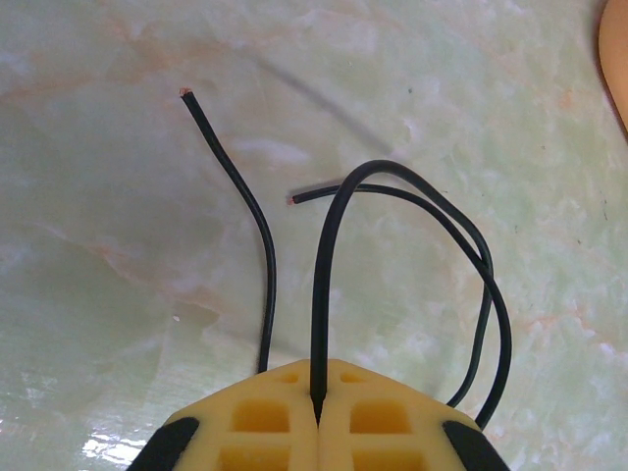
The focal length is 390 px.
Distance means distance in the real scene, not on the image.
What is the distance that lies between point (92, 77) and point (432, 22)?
140 mm

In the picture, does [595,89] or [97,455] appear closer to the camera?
[97,455]

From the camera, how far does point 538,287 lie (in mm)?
203

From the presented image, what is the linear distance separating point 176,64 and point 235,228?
57 millimetres

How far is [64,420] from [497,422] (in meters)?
0.19

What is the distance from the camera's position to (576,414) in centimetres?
21.9

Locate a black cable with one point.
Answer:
(324, 255)

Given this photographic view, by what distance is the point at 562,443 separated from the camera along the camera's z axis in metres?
0.21

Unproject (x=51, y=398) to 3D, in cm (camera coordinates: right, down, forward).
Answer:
(-7.7, 4.8, 11.2)

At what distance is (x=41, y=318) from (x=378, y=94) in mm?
142

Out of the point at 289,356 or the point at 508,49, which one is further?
the point at 508,49

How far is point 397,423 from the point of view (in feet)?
0.22

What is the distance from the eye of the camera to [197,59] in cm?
12.8

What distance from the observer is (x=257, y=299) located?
0.454ft

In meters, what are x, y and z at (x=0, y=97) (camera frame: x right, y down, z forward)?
(-0.087, -0.038, 0.106)

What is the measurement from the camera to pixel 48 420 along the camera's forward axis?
112 mm

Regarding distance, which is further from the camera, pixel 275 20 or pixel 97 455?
pixel 275 20

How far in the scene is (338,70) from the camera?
151mm
